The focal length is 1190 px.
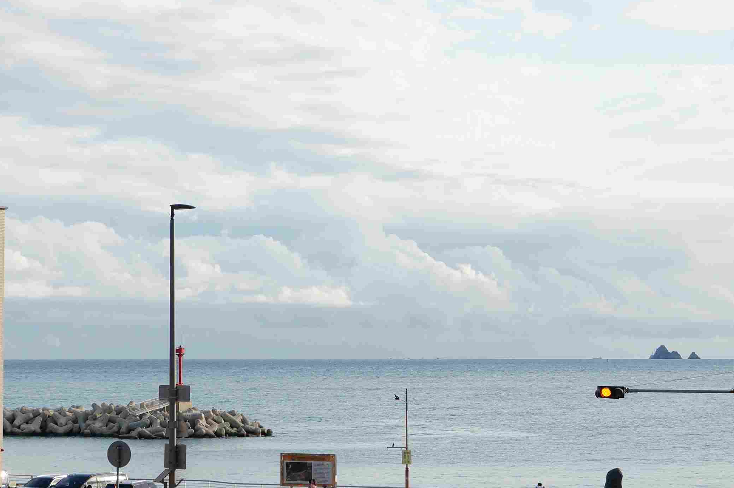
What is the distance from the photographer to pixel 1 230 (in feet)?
178

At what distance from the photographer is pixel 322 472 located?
5929 centimetres

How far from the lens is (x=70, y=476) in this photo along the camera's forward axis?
5422 centimetres

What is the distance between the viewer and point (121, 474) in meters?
78.0

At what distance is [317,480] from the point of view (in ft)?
194

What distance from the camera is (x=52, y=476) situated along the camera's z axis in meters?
55.9
